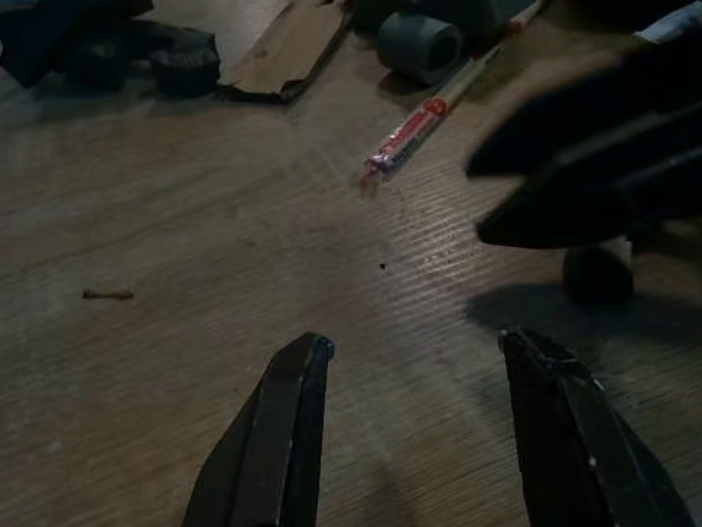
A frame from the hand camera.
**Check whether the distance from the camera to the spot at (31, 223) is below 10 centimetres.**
No.

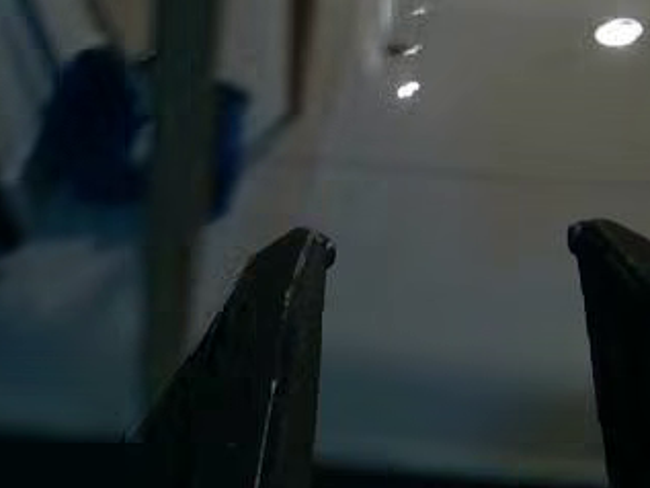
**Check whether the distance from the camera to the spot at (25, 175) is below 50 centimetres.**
No.

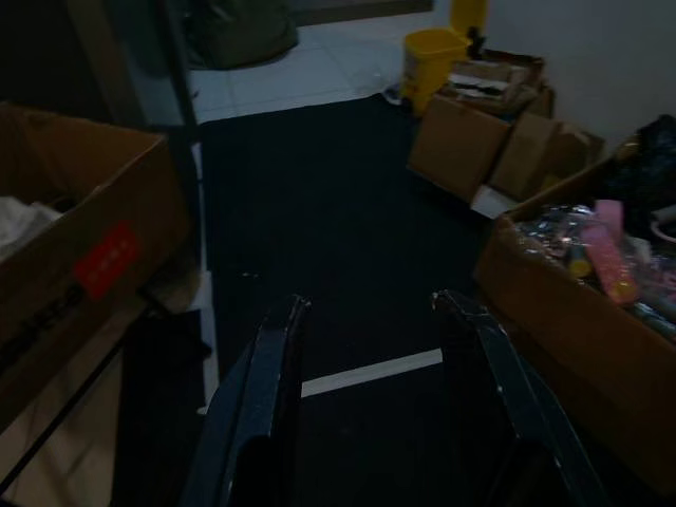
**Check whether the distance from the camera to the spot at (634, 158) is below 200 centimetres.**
Yes.

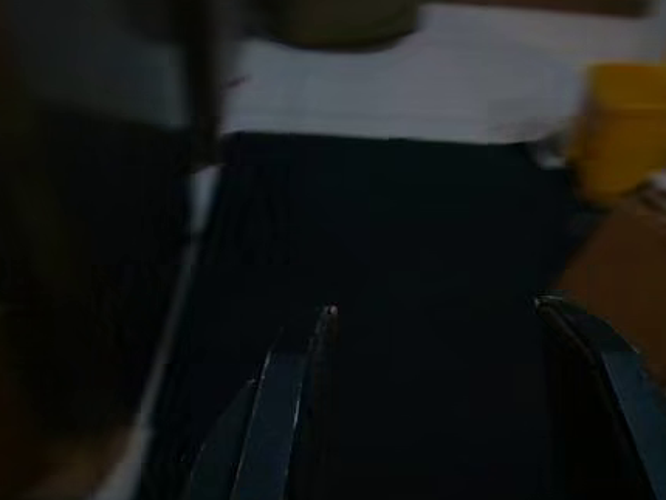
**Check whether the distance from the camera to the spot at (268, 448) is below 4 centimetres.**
No.

